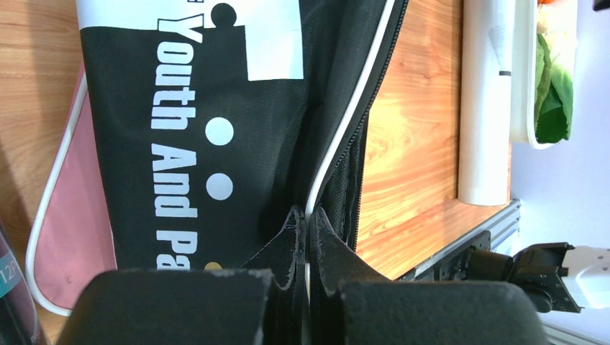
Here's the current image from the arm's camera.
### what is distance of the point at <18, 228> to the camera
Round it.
6 inches

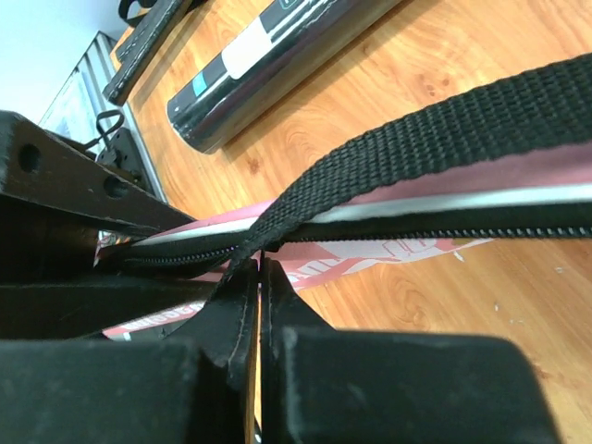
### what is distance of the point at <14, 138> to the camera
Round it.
4 inches

